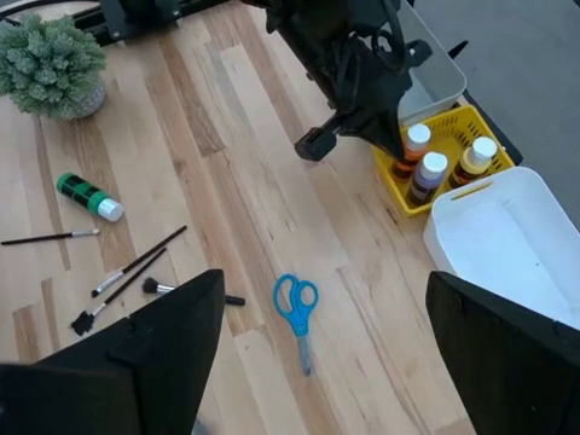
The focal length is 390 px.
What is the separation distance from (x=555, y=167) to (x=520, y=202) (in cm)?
122.8

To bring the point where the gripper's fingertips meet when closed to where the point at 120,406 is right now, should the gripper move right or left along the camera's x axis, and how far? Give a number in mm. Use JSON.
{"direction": "left", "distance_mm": 35}

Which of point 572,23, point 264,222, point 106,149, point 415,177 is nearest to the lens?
point 415,177

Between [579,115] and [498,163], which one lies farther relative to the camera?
[579,115]

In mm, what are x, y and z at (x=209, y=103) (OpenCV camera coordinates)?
(-128, -182, 624)

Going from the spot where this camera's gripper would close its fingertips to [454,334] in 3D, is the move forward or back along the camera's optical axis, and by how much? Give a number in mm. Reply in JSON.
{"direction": "back", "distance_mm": 18}

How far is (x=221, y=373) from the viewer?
1.554ft

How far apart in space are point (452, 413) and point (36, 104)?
66.4cm

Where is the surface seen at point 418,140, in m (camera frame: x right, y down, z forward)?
(0.151, -0.090, 0.461)

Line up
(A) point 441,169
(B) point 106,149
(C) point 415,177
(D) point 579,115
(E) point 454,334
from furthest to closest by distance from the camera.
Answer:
(D) point 579,115 > (B) point 106,149 > (C) point 415,177 > (A) point 441,169 > (E) point 454,334

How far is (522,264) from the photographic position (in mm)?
497

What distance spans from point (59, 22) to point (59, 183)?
22.2cm

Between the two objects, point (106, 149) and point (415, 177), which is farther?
point (106, 149)

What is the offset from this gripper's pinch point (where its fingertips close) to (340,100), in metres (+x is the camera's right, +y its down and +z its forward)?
(0.041, -0.139, 0.296)

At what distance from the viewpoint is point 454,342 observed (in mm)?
91

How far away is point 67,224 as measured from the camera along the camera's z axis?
560 millimetres

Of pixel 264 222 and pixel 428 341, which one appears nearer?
pixel 428 341

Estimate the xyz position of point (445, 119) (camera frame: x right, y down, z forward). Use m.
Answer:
(0.211, -0.134, 0.530)

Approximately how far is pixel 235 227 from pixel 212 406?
226mm

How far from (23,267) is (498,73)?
1817 mm

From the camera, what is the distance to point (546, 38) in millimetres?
1712

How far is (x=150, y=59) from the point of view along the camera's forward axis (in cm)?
66.5

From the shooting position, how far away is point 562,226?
1.458 feet

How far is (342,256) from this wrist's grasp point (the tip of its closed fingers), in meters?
0.415

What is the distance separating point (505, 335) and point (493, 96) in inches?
71.48

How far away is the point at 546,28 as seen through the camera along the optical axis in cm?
173.2

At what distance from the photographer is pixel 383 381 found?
460 mm
